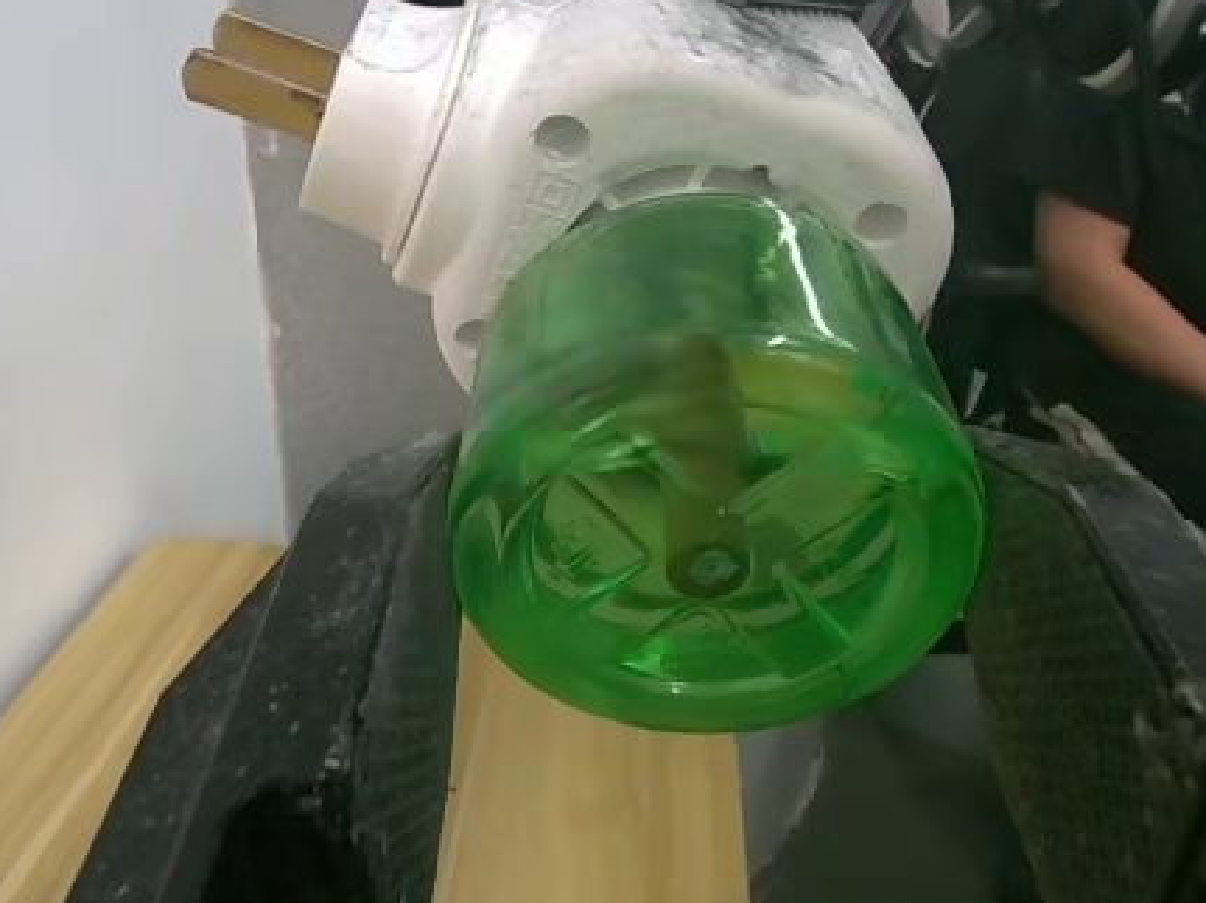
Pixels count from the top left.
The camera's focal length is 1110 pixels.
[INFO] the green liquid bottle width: 0.04 metres.
